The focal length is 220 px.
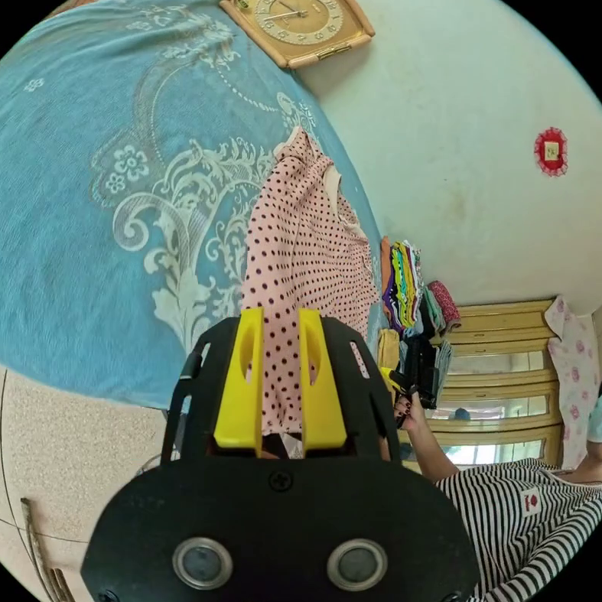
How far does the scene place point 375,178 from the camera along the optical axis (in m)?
1.053

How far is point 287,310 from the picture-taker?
1.039 feet

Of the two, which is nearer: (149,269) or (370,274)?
(149,269)

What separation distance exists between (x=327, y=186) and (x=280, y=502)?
27.79 inches

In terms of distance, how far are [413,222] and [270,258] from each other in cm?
131.3

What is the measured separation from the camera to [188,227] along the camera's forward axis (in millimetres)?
236

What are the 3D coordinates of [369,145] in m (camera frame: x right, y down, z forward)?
(0.350, -0.767, 0.890)

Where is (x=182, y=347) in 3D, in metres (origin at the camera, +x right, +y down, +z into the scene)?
(-0.125, 0.048, 0.202)

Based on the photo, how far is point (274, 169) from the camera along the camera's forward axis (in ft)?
1.310

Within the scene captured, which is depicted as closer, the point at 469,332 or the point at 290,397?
the point at 290,397

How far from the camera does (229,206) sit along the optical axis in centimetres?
29.7

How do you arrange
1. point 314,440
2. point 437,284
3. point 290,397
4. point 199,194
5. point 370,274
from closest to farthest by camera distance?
1. point 314,440
2. point 199,194
3. point 290,397
4. point 370,274
5. point 437,284

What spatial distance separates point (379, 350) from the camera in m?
1.044

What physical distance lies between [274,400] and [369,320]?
2.363 feet

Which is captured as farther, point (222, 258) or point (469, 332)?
point (469, 332)

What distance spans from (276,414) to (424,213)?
1403 millimetres

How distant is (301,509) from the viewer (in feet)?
0.121

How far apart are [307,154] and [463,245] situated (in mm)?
1384

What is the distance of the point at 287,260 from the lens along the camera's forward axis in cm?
38.8

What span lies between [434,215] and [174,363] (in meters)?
1.505

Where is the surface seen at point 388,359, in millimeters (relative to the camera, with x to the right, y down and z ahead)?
(480, 307, 1083)

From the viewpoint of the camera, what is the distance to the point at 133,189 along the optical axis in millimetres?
171

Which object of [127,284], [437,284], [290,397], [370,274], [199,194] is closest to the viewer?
[127,284]
